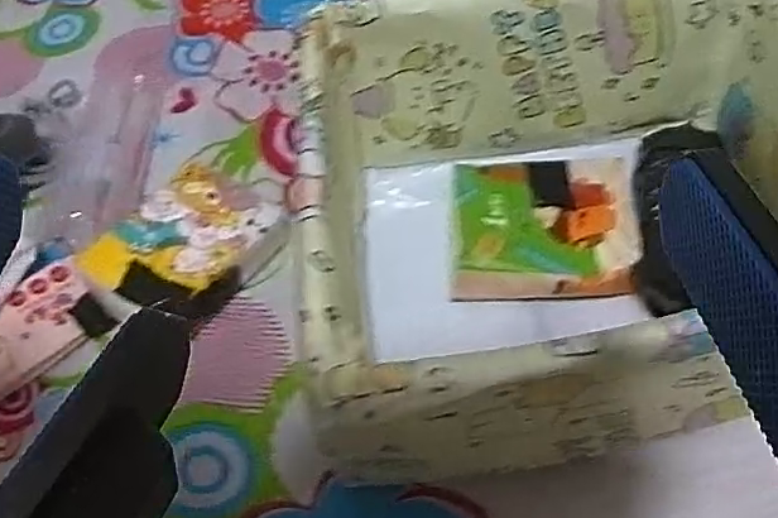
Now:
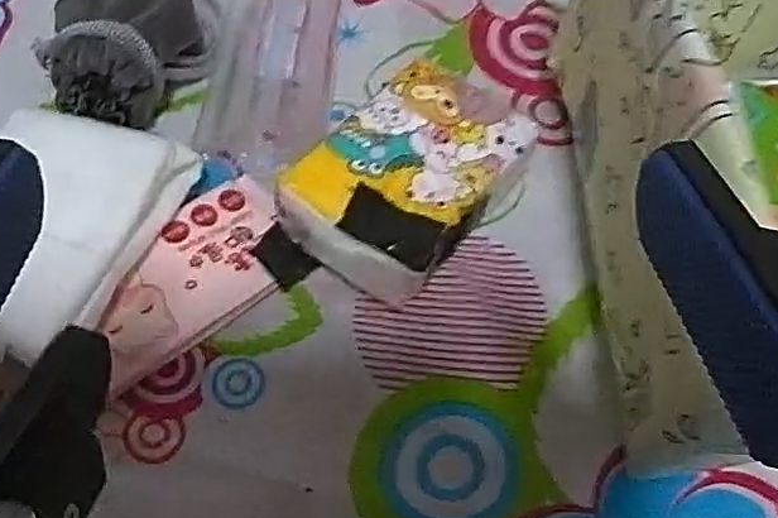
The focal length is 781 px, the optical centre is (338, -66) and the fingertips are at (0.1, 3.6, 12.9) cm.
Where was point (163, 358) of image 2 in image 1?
[7, 389]
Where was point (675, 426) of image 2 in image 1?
[379, 450]
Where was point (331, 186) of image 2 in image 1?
[113, 262]
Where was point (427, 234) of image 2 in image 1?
[183, 296]
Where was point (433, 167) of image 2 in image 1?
[195, 245]
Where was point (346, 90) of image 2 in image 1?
[156, 185]
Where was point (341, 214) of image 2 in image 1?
[119, 283]
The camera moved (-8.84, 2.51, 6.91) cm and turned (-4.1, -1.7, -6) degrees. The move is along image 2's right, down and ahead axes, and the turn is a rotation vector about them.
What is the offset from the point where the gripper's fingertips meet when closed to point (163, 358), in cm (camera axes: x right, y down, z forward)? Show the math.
In image 1: (7, 389)
Lens distortion: too large to triangulate
Depth by eye ~ 19.0 cm
Right of the camera ~ -4.9 cm
Down from the camera ~ 11.8 cm
Offset = (right, down, depth) - fingertips = (-4.9, 11.8, 19.0) - (0.1, 3.6, 12.9) = (-5.0, 8.2, 6.1) cm
Between the fingers? no
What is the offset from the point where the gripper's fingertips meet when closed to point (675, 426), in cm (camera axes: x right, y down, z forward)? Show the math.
In image 1: (379, 450)
Lens distortion: too large to triangulate
Depth by eye ~ 14.0 cm
Right of the camera ~ 7.7 cm
Down from the camera ~ 11.2 cm
Offset = (right, down, depth) - fingertips = (7.7, 11.2, 14.0) - (0.1, 3.6, 12.9) = (7.6, 7.6, 1.1) cm
Between the fingers? no
